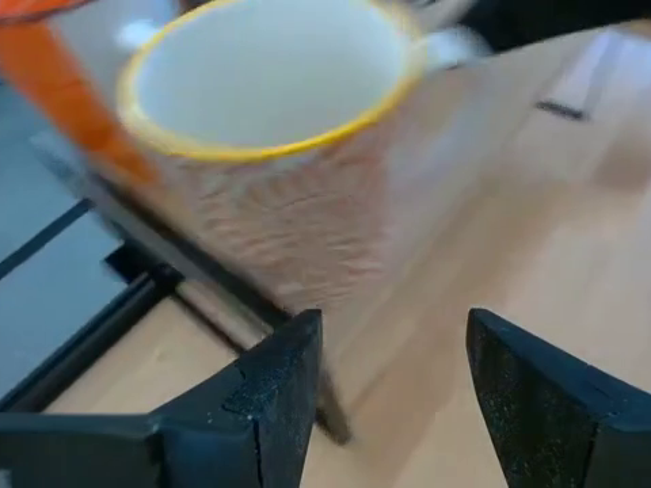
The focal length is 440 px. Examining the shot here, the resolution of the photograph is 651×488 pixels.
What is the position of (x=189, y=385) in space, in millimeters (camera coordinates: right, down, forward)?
(-104, 109, 343)

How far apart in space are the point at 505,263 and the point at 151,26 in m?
0.307

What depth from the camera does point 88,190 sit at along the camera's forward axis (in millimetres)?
273

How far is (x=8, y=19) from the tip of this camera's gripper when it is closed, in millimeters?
183

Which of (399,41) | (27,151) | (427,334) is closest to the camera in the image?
(399,41)

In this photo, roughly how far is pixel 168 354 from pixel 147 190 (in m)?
0.163

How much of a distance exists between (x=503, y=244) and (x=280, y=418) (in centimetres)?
35.0

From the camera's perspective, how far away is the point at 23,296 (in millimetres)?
1518

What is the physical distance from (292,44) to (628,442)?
0.485 ft

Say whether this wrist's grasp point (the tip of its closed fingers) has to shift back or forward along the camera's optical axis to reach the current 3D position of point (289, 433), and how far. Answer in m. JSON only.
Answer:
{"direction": "back", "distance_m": 0.035}

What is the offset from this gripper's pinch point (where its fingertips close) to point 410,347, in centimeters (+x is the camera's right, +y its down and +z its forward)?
(4.9, 6.0, 22.7)

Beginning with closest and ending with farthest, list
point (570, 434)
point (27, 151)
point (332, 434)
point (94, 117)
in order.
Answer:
point (570, 434)
point (94, 117)
point (332, 434)
point (27, 151)

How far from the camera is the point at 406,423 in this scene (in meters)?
0.304

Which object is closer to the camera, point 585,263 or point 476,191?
point 585,263

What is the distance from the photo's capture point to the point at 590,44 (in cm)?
52.6

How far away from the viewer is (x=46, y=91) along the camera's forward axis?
0.660 ft

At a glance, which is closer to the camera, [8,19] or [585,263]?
[8,19]

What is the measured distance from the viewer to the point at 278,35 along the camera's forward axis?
154 mm

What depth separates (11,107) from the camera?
7.616 ft

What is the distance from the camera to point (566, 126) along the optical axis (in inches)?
17.65

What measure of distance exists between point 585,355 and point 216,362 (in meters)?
0.281

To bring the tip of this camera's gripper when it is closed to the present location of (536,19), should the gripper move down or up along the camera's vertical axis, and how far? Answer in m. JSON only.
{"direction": "up", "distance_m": 0.098}

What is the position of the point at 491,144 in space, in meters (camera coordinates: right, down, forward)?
(0.093, -0.056, 0.241)

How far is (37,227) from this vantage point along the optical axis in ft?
5.900

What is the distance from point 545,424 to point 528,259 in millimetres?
327

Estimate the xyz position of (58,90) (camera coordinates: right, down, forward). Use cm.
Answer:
(-11.6, -6.7, 19.8)

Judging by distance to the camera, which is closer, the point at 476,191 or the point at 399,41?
the point at 399,41
